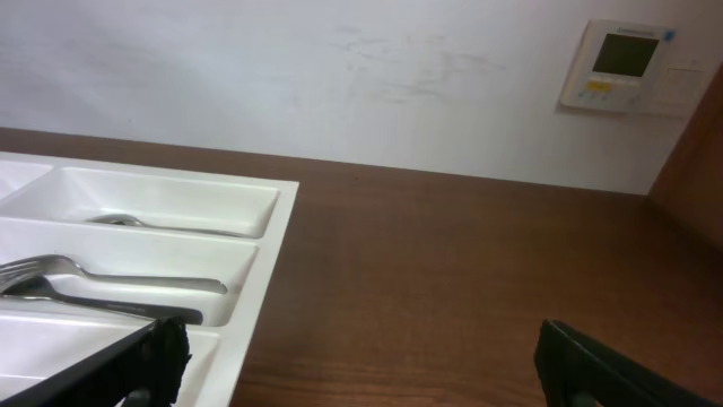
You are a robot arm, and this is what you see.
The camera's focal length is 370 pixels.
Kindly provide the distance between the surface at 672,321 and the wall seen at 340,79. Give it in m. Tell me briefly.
The straight-line distance between the surface at 672,321 and the wall seen at 340,79 is 0.514 m.
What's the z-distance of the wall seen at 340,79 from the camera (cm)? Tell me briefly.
The distance from the camera to the wall seen at 340,79 is 56.9 cm.
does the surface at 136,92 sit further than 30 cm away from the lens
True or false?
True
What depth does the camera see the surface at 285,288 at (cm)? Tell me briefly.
Looking through the camera, the surface at 285,288 is about 36.8 cm away.
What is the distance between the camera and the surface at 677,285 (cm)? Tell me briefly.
Along the camera's viewing axis, the surface at 677,285 is 44.1 cm out.
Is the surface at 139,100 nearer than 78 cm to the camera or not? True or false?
True
